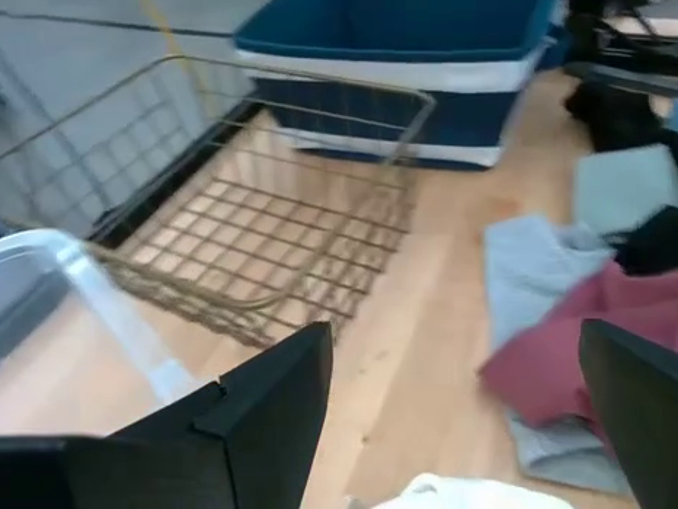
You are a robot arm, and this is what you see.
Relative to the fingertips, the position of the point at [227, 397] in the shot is lower.
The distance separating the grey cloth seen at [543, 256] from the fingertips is 11.2 inches.
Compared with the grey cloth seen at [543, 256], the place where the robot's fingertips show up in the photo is lower.
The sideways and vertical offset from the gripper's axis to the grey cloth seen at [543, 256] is 3.8 inches to the right and 3.0 inches down.
